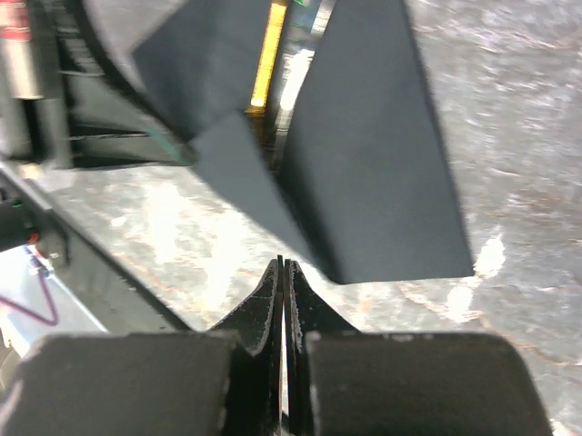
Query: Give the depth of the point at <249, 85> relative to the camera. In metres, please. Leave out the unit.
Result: 0.216
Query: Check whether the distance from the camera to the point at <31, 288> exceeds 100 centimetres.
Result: no
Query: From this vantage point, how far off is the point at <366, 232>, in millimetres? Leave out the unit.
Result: 203
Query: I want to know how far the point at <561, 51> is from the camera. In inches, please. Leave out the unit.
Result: 5.2
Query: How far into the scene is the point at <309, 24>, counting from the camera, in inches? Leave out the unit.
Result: 7.2
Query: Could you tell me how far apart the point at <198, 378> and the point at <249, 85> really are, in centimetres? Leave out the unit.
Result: 20.9
